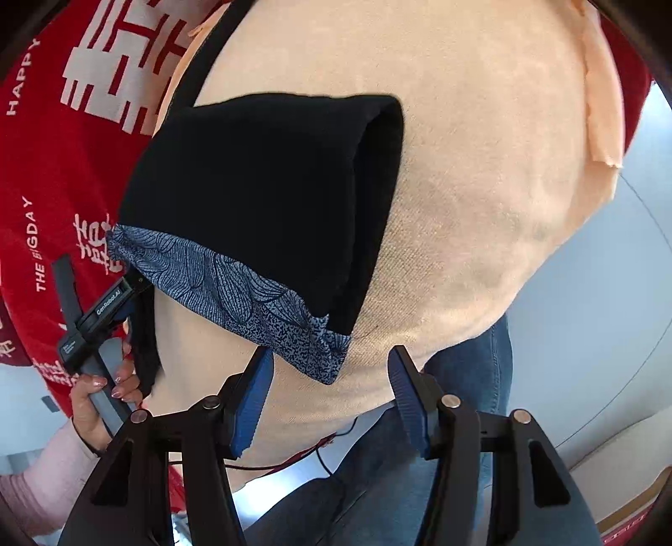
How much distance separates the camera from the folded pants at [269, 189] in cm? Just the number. 12
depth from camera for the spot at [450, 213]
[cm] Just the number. 11
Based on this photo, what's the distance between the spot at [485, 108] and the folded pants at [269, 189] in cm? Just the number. 11
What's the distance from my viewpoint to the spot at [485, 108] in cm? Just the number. 8
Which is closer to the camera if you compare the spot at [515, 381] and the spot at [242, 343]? spot at [242, 343]
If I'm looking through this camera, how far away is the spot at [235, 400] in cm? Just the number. 7
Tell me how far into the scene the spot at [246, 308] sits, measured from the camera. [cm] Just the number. 15
